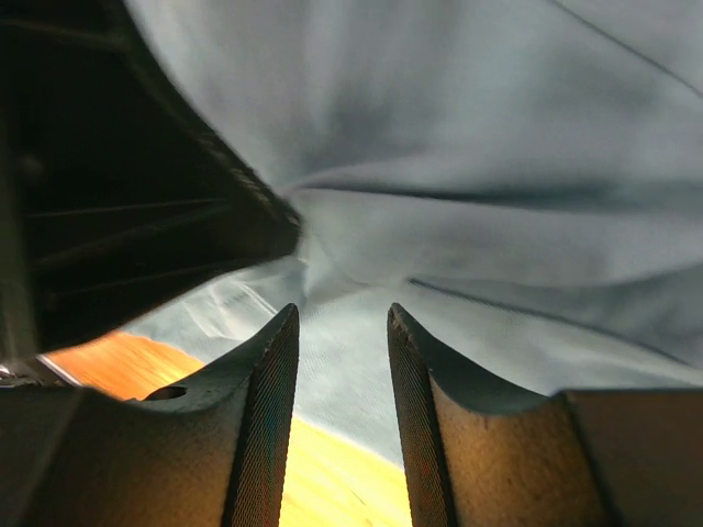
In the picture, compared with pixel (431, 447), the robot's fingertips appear higher.
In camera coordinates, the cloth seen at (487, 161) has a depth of 5.0in.
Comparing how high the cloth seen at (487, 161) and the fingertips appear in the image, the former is higher.
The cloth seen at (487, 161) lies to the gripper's right.
